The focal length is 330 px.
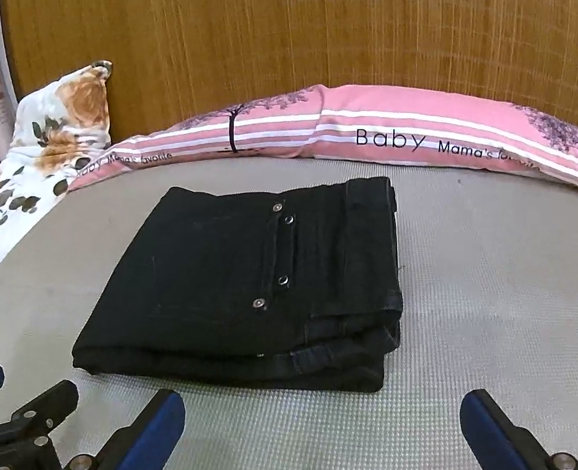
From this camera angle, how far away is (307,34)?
0.540m

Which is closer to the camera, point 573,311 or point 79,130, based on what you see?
point 573,311

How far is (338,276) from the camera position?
21.9 cm

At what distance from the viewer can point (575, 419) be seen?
13.7 cm

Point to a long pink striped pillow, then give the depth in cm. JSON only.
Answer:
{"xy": [379, 138], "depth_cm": 43.2}

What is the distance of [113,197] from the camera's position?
0.514m

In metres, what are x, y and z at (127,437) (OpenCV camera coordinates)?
(-0.048, 0.054, 0.073)

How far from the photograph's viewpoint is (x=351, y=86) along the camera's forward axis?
0.472m

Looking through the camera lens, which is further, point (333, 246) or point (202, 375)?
point (333, 246)

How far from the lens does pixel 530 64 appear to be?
42.5 centimetres

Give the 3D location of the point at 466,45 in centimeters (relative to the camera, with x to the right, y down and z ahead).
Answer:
(29.4, -35.4, 45.9)

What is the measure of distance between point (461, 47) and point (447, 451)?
0.603 m

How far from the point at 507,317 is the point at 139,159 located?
606mm

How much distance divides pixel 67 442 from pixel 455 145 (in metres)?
0.537

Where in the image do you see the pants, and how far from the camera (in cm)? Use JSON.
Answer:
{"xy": [255, 281], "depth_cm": 25.1}

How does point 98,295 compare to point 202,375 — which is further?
point 98,295

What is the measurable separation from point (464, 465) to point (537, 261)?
0.756 feet

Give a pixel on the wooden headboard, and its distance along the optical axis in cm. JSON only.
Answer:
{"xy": [352, 28], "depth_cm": 51.1}

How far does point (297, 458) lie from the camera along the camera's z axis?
163mm

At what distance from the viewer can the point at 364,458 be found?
0.512 feet
